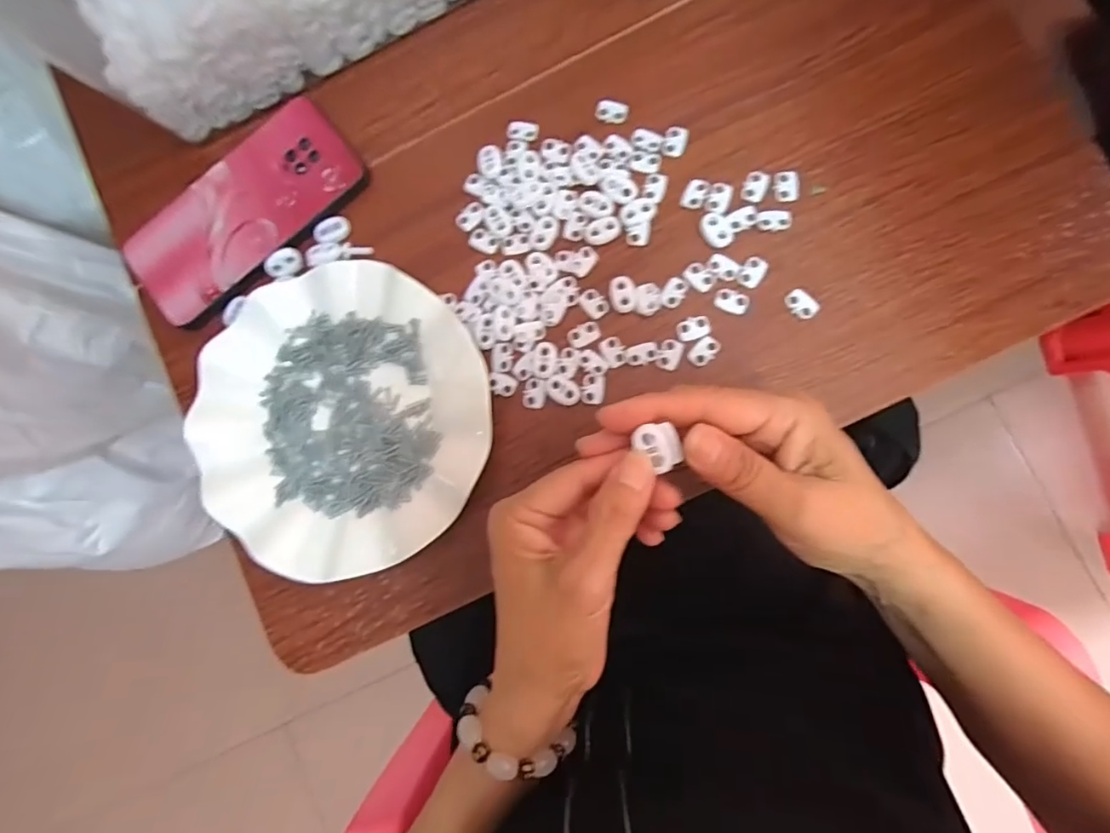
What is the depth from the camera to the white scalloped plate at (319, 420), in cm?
33.7
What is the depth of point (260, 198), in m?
0.357
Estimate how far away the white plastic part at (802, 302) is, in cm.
33.2
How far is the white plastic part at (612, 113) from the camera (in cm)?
35.3
